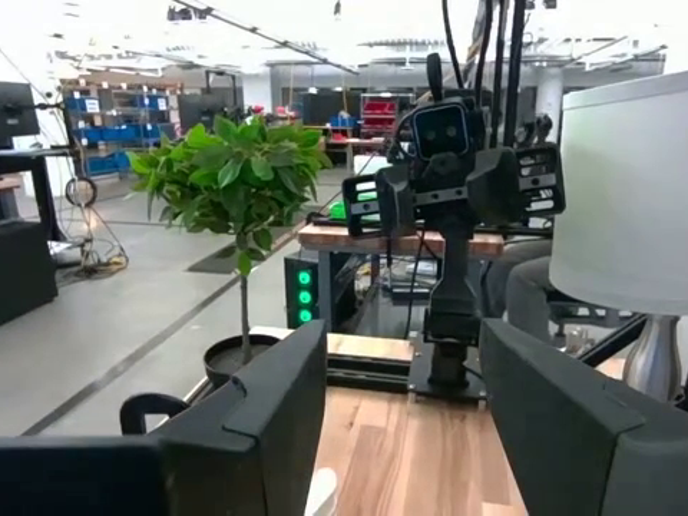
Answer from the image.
(1) depth check: the spot at pixel column 179, row 33 vs the spot at pixel column 510, row 394, which is farther
Solution: spot at pixel column 179, row 33
(2) depth check: the spot at pixel column 247, row 93 vs the spot at pixel column 651, row 78, which is farther
Solution: spot at pixel column 247, row 93
(3) depth check: the spot at pixel column 473, row 151 vs the spot at pixel column 13, row 221, which is farther
Solution: spot at pixel column 13, row 221
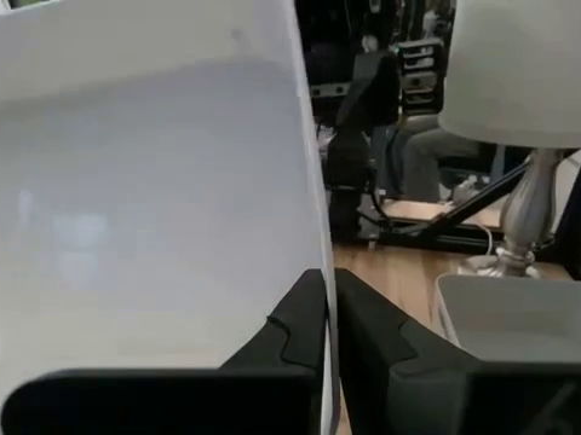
(4) depth check: the spot at pixel column 211, row 73 vs the spot at pixel column 346, row 262, which is farther
Solution: spot at pixel column 346, row 262
(5) depth check: the spot at pixel column 201, row 233 vs the spot at pixel column 464, row 409, which is farther
Solution: spot at pixel column 201, row 233
(6) depth check: the spot at pixel column 162, row 54 vs the spot at pixel column 568, row 313, which is farther
Solution: spot at pixel column 568, row 313
